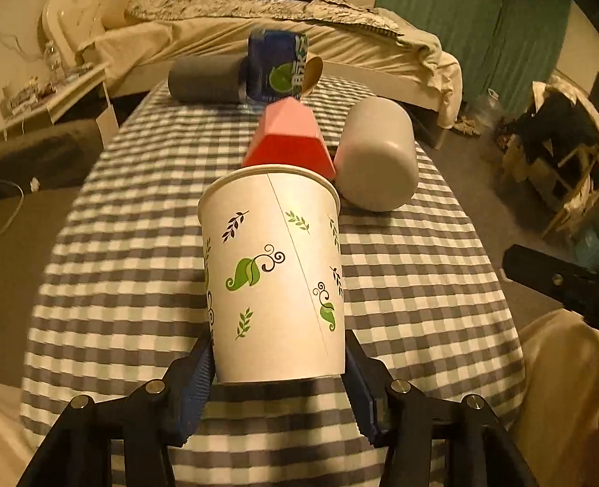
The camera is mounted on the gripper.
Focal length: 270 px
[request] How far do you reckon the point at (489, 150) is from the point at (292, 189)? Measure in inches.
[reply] About 96.6 inches.
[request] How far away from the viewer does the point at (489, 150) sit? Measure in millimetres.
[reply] Maybe 1758 millimetres.
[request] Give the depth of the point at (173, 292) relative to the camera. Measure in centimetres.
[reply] Its depth is about 15.2 centimetres.
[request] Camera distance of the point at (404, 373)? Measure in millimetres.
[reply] 141 millimetres from the camera.
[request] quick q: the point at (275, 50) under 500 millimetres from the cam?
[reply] Yes
